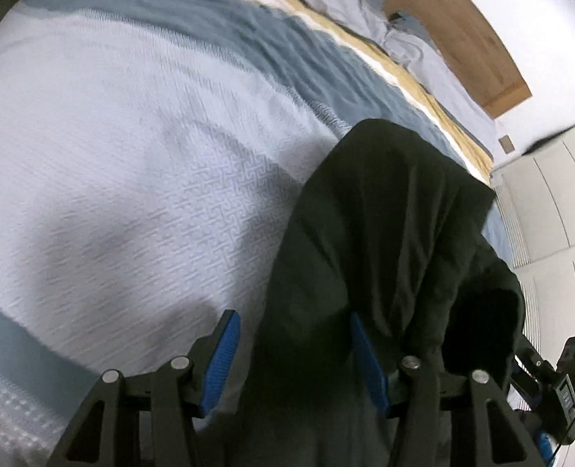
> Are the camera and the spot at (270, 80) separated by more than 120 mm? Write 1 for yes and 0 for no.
1
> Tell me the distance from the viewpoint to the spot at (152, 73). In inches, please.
6.5 in.
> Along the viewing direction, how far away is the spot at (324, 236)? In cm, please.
12.7 cm.
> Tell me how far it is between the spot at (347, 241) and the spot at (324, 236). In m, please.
0.013 m.
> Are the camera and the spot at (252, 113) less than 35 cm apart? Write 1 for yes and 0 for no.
1
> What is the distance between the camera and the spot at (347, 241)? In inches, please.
5.0 in.
